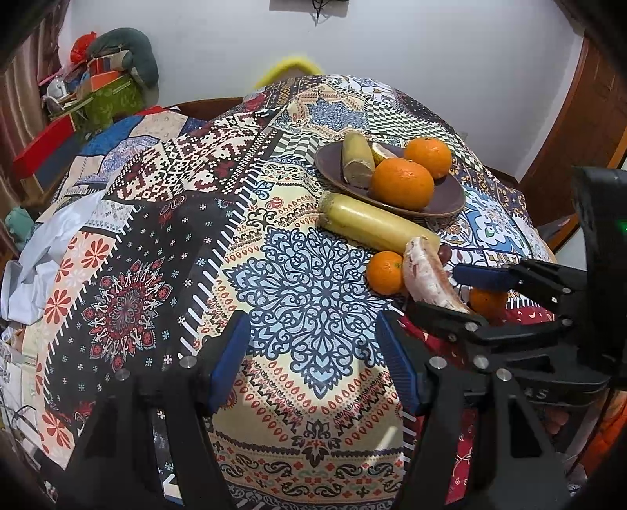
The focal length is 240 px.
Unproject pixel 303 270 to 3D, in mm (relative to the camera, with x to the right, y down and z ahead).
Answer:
(-8, 13, 178)

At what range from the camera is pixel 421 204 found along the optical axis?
0.692 ft

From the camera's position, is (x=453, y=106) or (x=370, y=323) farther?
(x=453, y=106)

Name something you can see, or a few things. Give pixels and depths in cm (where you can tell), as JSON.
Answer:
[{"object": "patchwork cloth", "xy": [165, 251], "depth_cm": 17.5}, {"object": "brown plate", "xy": [451, 196], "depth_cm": 25.9}, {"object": "large pink pomelo wedge", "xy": [427, 277], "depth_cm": 14.8}, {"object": "long yellow stalk", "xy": [372, 226], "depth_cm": 19.3}, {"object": "wooden door", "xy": [580, 130]}]

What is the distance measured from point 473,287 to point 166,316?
0.241m

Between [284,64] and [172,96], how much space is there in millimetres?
746

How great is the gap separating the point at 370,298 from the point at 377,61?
1.483 meters

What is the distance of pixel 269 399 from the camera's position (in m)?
0.118

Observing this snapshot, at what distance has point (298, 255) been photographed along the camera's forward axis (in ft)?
0.609

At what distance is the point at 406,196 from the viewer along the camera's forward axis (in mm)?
204

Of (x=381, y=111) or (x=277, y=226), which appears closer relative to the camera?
(x=277, y=226)

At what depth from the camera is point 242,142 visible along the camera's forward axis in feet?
0.882

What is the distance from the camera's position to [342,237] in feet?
0.698

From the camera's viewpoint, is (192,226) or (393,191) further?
(393,191)

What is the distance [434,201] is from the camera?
257 millimetres

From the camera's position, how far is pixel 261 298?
0.526 ft

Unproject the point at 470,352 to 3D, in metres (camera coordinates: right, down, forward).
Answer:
(0.072, 0.046, 0.088)

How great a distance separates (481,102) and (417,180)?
5.812 ft
